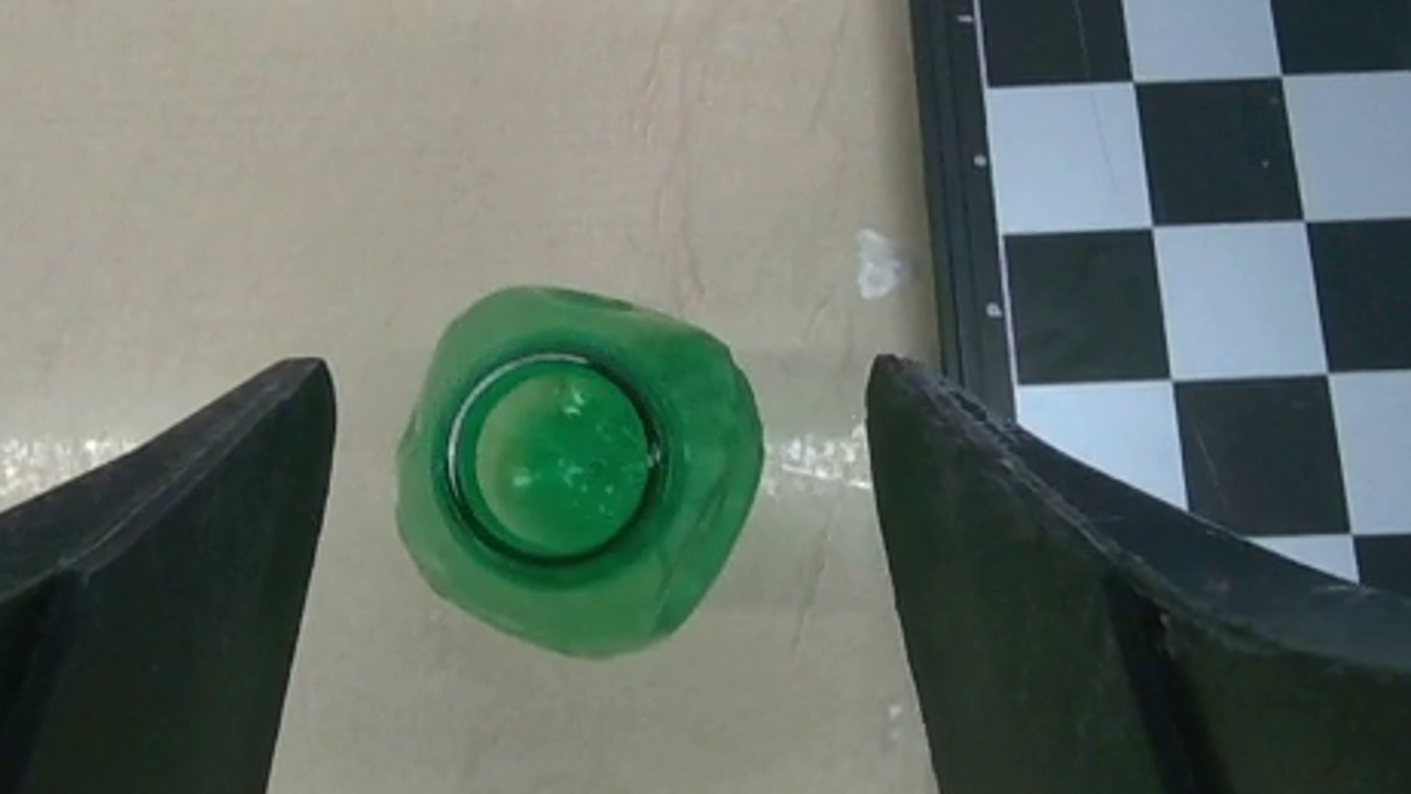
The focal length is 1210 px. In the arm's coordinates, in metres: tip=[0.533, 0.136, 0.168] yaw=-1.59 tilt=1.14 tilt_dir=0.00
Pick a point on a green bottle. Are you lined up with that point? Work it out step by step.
Green bottle: pixel (578, 450)
Spot straight below the gripper: (596, 385)
Error right in the picture ≈ -0.002 m
Error up in the picture ≈ -0.009 m
Picture right, in the arm's axes = (cos(yaw), sin(yaw)) = (cos(-1.59), sin(-1.59)) = (-0.019, -1.000)
Picture up, in the arm's axes = (-sin(yaw), cos(yaw)) = (1.000, -0.019)
Move = error right × picture right + error up × picture up = -0.002 × (-0.019, -1.000) + (-0.009) × (1.000, -0.019) = (-0.009, 0.002) m
Target = tip + move = (0.533, 0.136) + (-0.009, 0.002) = (0.524, 0.138) m
Length of the move = √((-0.009)² + 0.002²) = 0.009 m
Lined up (within 0.02 m)? 0.009 < 0.02, so yes
